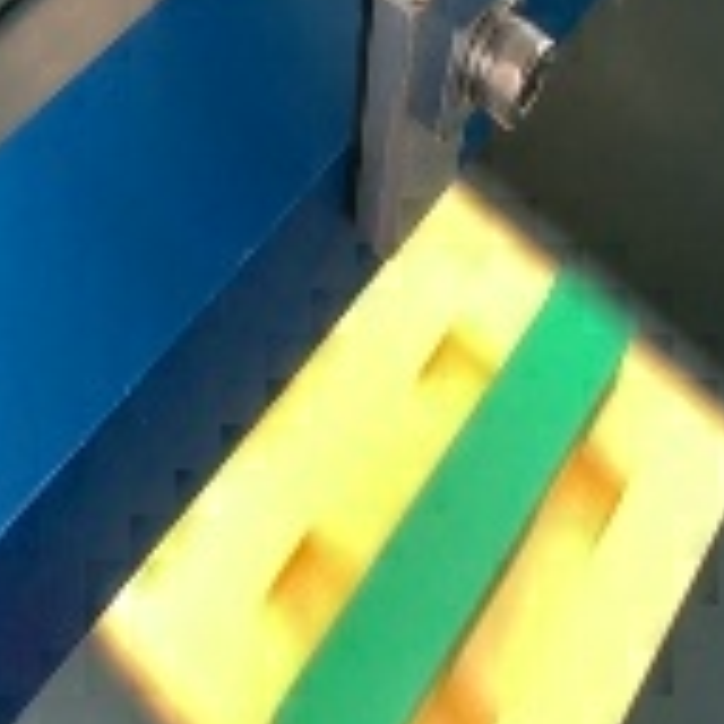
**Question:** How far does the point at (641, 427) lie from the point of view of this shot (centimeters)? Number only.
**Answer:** 41.1

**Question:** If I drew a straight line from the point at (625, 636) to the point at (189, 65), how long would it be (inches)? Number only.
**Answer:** 11.6

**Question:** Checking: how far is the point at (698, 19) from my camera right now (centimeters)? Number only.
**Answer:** 37.8

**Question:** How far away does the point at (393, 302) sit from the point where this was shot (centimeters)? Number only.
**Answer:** 42.6

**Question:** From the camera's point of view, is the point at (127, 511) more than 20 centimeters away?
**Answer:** no

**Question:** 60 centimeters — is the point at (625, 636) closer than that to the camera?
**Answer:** yes

